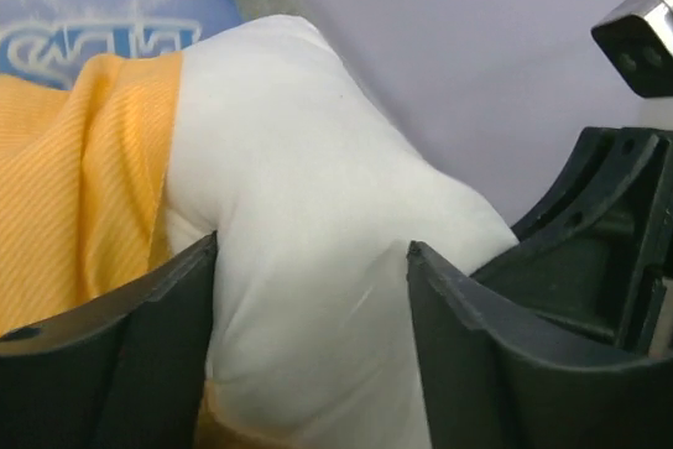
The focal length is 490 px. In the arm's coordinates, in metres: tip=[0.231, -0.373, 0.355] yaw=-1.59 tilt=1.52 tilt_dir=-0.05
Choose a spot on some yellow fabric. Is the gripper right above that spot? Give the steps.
Yellow fabric: at (58, 244)
Going straight down, the gripper lands at: (316, 249)
Gap right in the picture ~ -0.070 m
Gap up in the picture ~ -0.006 m
Picture right, in the arm's axes = (cos(yaw), sin(yaw)) = (cos(-1.59), sin(-1.59)) = (-0.019, -1.000)
Picture up, in the arm's axes = (-sin(yaw), cos(yaw)) = (1.000, -0.019)
Move = gap right * picture right + gap up * picture up = -0.070 * (-0.019, -1.000) + (-0.006) * (1.000, -0.019) = (-0.005, 0.070) m
New position = tip + move = (0.231, -0.373) + (-0.005, 0.070) = (0.226, -0.303) m
Distance to move = sqrt((-0.005)**2 + 0.070**2) = 0.070 m
Lined up (within 0.02 m)? 0.070 >= 0.02, so no
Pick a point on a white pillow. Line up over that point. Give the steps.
White pillow: at (314, 194)
Going straight down, the gripper lands at: (316, 249)
Gap right in the picture ~ -0.006 m
Gap up in the picture ~ 0.012 m
Picture right, in the arm's axes = (cos(yaw), sin(yaw)) = (cos(-1.59), sin(-1.59)) = (-0.019, -1.000)
Picture up, in the arm's axes = (-sin(yaw), cos(yaw)) = (1.000, -0.019)
Move = gap right * picture right + gap up * picture up = -0.006 * (-0.019, -1.000) + 0.012 * (1.000, -0.019) = (0.012, 0.006) m
New position = tip + move = (0.231, -0.373) + (0.012, 0.006) = (0.243, -0.367) m
Distance to move = sqrt(0.012**2 + 0.006**2) = 0.013 m
Already lined up (within 0.02 m)? 0.013 < 0.02, so yes
